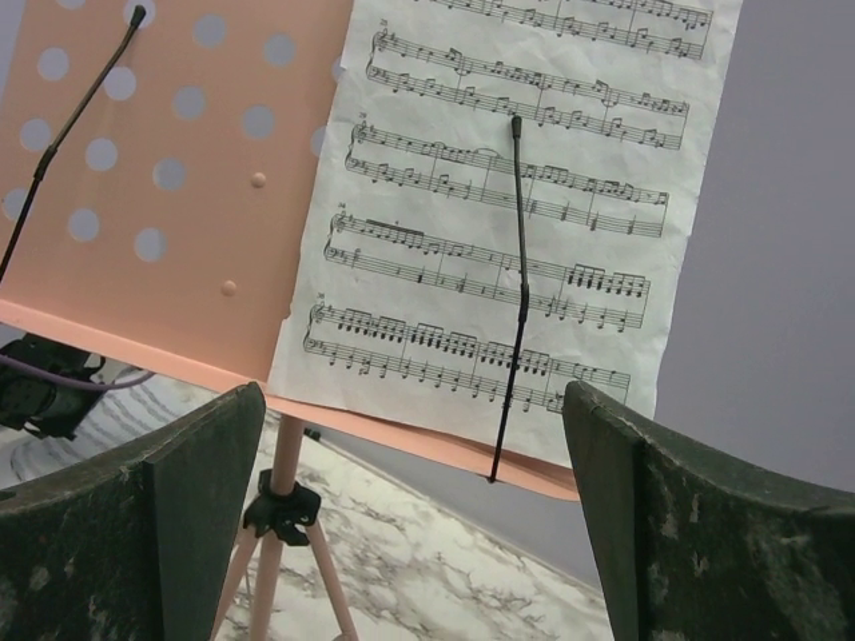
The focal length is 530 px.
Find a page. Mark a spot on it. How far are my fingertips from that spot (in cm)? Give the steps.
Where the fingertips would meet: at (411, 393), depth ≈ 14.9 cm
Page: at (398, 330), depth ≈ 29.8 cm
Ahead = object depth − fingertip depth = 29.8 − 14.9 = 14.9 cm
Right of the fingertips ≈ -1.3 cm
Down from the fingertips ≈ -1.6 cm
Total distance = √(ahead² + right² + down²) = √(14.9² + (-1.3)² + (-1.6)²) = 15.0 cm
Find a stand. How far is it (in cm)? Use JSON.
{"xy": [283, 506], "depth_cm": 41.6}
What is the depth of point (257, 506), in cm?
40.9
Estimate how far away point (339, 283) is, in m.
0.295
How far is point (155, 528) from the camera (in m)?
0.092
